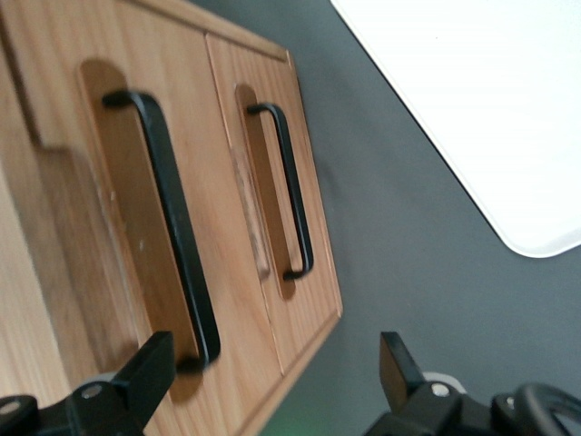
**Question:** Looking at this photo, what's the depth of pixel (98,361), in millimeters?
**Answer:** Close to 176 millimeters.

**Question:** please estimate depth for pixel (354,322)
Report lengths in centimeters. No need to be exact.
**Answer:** 47 centimeters.

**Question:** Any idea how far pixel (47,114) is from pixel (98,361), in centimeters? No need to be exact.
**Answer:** About 13 centimeters apart.

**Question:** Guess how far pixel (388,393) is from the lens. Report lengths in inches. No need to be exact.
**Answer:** Approximately 5 inches.

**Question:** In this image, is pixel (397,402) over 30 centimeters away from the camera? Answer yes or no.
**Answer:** No

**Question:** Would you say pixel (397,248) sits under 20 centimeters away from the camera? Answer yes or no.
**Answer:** No

